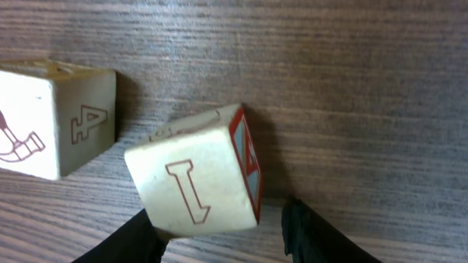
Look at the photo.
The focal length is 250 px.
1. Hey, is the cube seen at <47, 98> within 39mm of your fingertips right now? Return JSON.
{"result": false}
